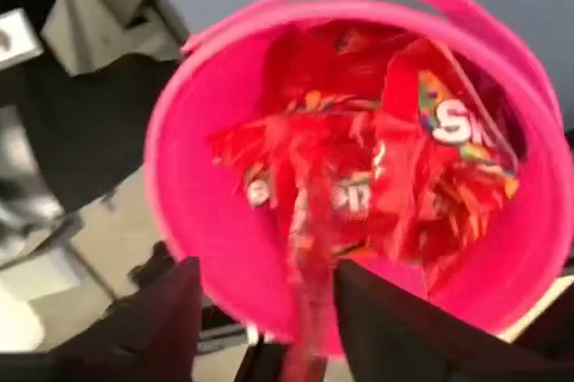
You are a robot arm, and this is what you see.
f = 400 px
the pink basket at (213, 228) left or right of hand: left
the pink basket forward separation from the jaw tips along the gripper's pointing direction: 72 mm
